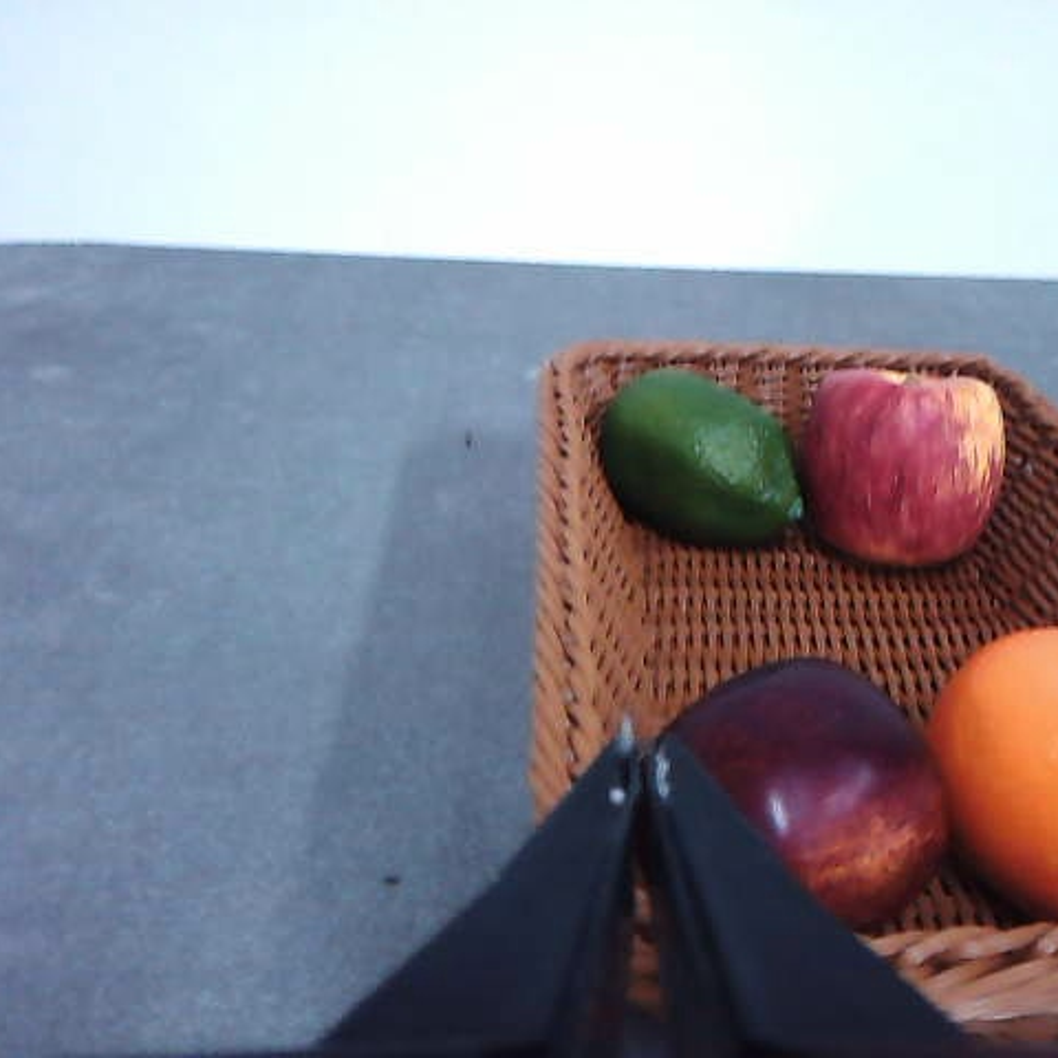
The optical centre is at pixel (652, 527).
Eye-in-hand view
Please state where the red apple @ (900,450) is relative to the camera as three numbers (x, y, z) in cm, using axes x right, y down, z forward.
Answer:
[8.3, -2.6, 33.6]
